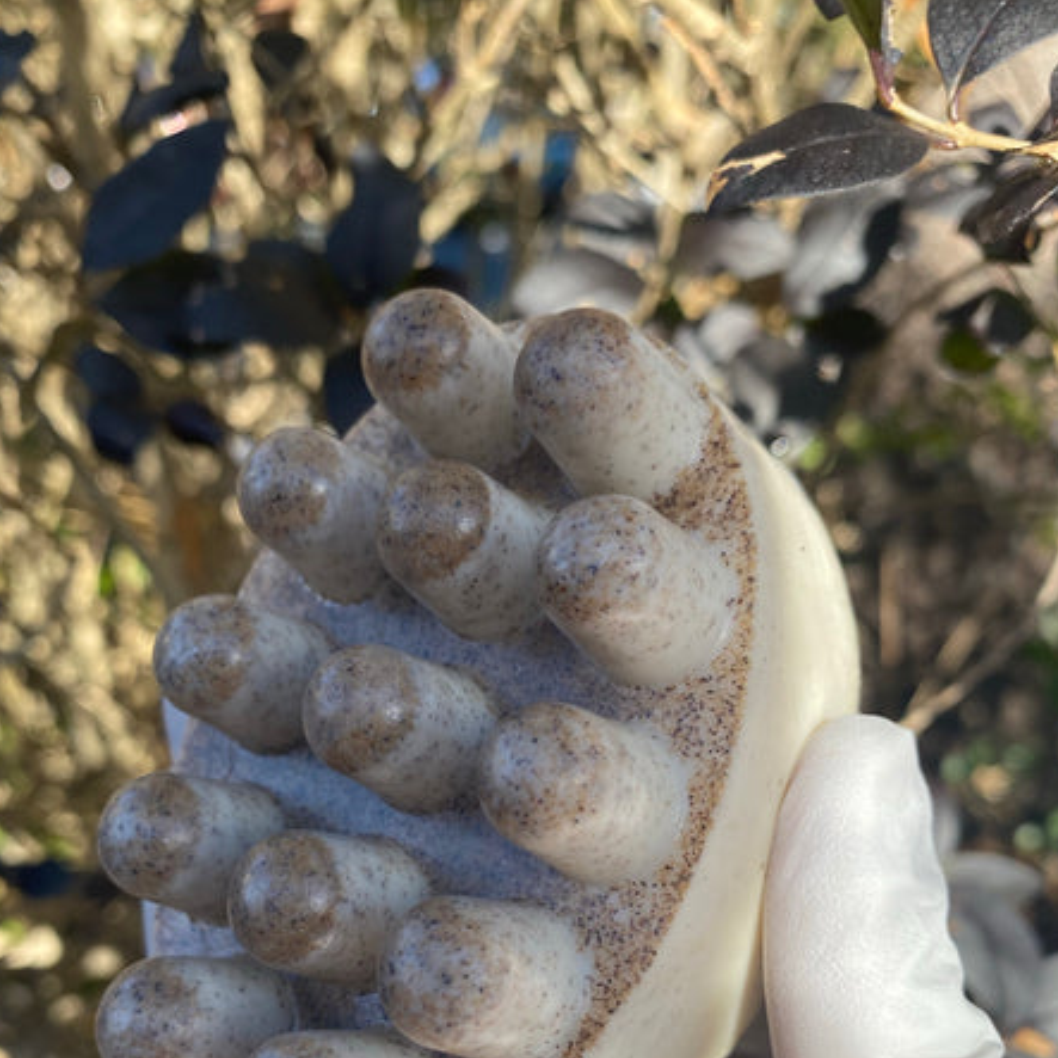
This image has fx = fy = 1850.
The cream colored soap located at (478, 772) is at a depth of 6.9 in.
The rounded soap bump located at (586, 791) is at a depth of 6.4 in.
The point at (576, 1037) is at a depth of 6.9 in.
The point at (860, 803) is at a depth of 7.3 in.
The point at (703, 502) is at a depth of 7.2 in.
The point at (849, 880) is at a depth of 7.3 in.
Measured point to point, the cream colored soap located at (478, 772) and the point at (849, 880) are 1.6 in apart.
Measured in 3D, the distance from the rounded soap bump located at (586, 791) to the point at (860, 803) is 1.5 in.
